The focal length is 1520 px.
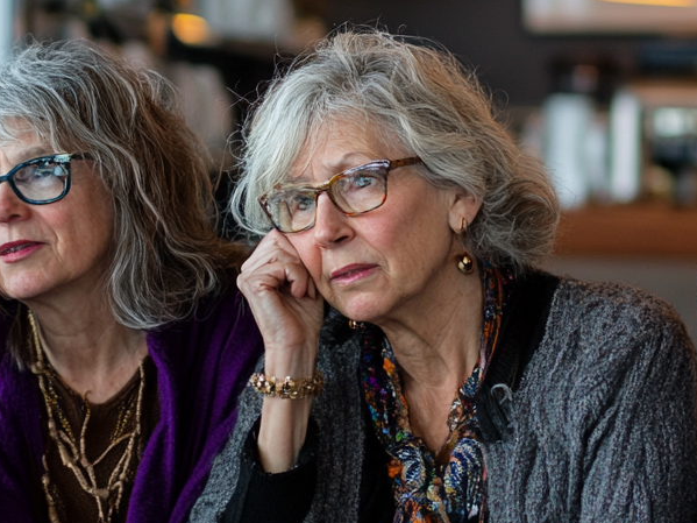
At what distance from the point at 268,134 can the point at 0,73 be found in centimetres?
42

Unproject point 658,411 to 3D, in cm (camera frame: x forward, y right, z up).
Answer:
(181, 37, -18)

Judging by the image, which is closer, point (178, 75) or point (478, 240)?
point (478, 240)

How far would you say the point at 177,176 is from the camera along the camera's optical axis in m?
2.23

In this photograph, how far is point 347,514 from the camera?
1.91m

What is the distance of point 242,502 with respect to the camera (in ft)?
6.10

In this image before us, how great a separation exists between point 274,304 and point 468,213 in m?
0.28

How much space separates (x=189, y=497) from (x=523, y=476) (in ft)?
1.45

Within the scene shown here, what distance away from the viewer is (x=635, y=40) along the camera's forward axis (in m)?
5.68

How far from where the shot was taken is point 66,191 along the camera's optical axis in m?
2.05

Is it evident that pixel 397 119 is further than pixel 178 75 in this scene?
No

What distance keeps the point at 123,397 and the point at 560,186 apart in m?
0.78

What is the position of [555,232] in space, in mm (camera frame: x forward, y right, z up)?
(2041, 278, 39)

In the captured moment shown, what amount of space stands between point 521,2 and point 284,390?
13.5ft

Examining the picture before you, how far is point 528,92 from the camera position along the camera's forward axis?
5.77 metres

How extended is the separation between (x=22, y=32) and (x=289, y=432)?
1.85m

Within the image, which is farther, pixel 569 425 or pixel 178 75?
pixel 178 75

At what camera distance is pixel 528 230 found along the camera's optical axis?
202cm

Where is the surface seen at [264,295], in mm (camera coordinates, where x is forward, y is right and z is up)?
(1936, -106, -43)

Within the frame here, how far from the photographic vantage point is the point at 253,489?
1.85 m

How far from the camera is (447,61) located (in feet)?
6.89
